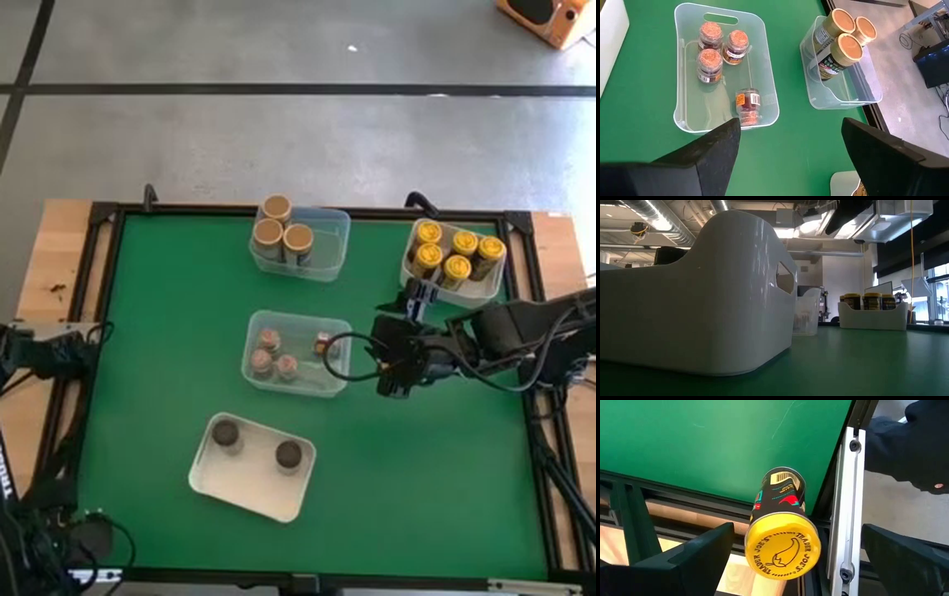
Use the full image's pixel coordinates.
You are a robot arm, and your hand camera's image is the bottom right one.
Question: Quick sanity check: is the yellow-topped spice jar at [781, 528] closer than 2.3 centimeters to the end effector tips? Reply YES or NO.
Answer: YES

